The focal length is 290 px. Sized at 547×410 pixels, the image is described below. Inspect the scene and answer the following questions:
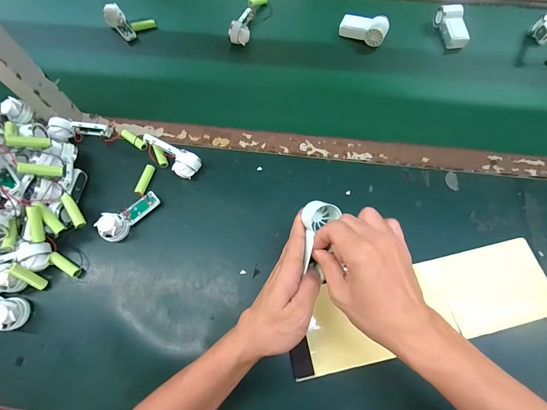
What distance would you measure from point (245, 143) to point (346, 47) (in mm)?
321

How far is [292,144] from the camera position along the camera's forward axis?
1.641 ft

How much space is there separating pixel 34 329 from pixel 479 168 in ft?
2.352

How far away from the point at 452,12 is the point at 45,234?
83.3 cm

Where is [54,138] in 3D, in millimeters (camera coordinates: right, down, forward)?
(-366, -111, 494)

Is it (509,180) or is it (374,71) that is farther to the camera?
(374,71)

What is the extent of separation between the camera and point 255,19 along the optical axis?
639 millimetres

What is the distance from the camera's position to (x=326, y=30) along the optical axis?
0.623 metres

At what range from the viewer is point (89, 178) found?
0.493 m

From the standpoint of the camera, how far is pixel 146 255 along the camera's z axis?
442 millimetres

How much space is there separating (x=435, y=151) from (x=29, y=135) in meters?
0.656

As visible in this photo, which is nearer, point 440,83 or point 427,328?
point 427,328

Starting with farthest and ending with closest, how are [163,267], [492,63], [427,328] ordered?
1. [492,63]
2. [163,267]
3. [427,328]

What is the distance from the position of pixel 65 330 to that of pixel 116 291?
0.276ft

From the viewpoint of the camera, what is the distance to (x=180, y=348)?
15.49 inches

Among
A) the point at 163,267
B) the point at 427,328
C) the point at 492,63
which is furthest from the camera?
the point at 492,63

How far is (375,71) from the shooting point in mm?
620

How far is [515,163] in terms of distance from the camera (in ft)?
1.562

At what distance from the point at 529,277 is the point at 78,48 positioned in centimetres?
86.7

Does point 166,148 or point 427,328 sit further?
point 166,148

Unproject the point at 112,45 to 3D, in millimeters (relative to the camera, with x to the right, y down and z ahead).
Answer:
(-335, -333, 613)

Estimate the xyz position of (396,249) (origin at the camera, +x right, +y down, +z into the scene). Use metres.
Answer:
(0.116, 0.042, 0.275)

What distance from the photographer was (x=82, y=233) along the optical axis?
0.457 m
